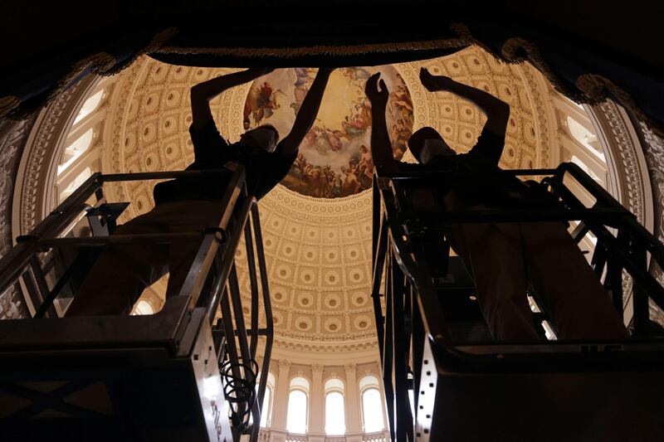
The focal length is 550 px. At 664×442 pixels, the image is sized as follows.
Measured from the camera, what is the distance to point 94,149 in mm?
12242

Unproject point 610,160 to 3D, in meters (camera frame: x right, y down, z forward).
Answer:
(4.15, -0.90, 8.20)

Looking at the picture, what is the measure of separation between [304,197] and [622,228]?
15.6 metres

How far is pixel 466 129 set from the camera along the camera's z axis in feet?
51.9

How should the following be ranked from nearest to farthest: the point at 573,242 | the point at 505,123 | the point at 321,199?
the point at 573,242 → the point at 505,123 → the point at 321,199

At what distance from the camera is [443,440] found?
8.01 feet

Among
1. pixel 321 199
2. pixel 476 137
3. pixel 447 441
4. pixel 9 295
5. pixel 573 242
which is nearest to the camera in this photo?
pixel 447 441

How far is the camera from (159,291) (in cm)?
1523

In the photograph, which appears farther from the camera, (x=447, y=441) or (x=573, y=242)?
(x=573, y=242)

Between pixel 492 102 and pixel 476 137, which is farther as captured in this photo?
pixel 476 137

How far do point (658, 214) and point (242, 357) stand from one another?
629 centimetres

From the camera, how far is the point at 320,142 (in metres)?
19.0

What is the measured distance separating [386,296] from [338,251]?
14.3m

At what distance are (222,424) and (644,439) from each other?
6.54ft

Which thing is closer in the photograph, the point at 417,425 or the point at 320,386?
the point at 417,425

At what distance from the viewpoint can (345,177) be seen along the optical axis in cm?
1898

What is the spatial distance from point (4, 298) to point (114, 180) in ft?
16.9

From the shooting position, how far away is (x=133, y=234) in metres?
3.20

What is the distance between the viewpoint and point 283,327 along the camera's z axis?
57.4ft

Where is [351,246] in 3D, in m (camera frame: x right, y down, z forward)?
(0.66, 0.87, 18.53)

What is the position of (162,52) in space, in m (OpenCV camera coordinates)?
(-1.53, -1.52, 4.96)

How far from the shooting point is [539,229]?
3326 mm

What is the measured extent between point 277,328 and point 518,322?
596 inches
